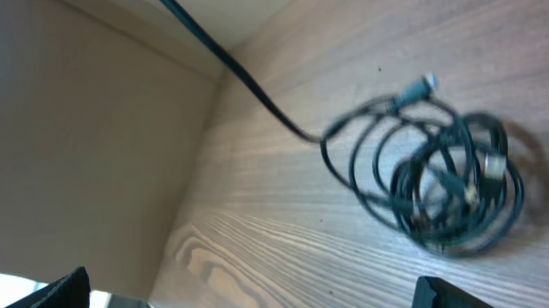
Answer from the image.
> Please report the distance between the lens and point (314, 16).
27.6 inches
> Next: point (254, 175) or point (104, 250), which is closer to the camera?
Point (254, 175)
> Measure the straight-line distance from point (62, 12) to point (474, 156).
38.5 inches
